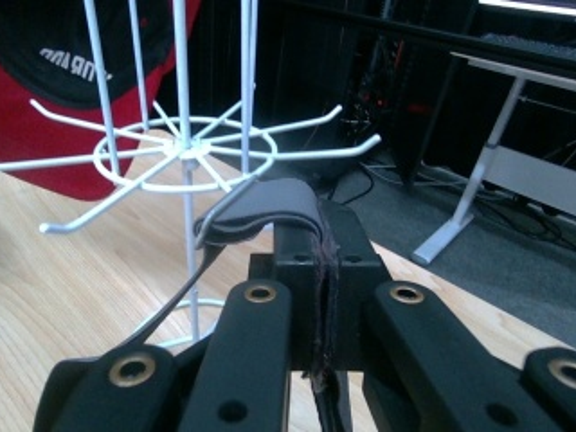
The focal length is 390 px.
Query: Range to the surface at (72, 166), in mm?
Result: 313
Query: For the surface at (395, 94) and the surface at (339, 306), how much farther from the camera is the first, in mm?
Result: 1823
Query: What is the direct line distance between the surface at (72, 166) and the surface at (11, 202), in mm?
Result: 251
